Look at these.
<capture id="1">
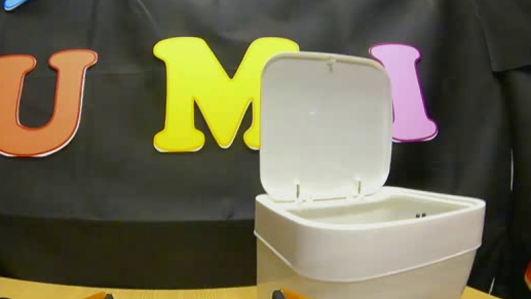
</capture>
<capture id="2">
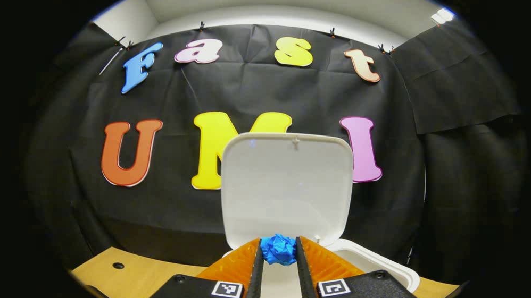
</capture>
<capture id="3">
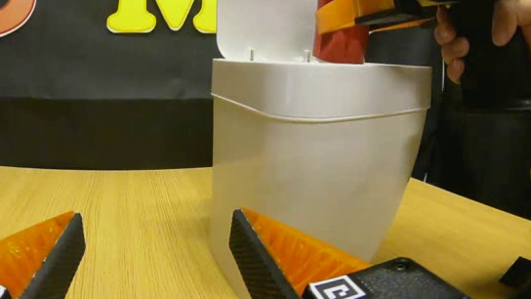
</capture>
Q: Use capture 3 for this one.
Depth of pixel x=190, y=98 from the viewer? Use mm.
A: 640
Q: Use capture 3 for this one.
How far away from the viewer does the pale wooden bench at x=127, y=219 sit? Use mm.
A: 409
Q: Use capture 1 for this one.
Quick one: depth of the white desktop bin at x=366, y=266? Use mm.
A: 191
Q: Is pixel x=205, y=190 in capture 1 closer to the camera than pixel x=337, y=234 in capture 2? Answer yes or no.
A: No.
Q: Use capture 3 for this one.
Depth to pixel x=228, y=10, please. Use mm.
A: 334
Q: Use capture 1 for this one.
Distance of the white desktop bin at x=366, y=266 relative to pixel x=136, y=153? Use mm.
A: 543
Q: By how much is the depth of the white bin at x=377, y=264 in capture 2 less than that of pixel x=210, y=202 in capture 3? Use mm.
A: 383
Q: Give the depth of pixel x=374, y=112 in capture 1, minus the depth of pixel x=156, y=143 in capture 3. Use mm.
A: -217
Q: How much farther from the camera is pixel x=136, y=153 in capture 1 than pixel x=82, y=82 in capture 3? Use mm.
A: 96
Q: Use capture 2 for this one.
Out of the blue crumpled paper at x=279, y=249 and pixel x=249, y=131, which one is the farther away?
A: pixel x=249, y=131
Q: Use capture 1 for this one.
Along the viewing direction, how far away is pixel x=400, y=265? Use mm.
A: 199
